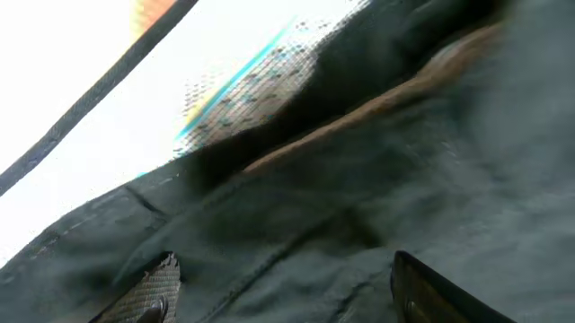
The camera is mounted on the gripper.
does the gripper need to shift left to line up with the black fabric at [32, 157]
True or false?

true

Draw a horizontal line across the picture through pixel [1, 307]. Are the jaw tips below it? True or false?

false

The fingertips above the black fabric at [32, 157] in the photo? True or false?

false

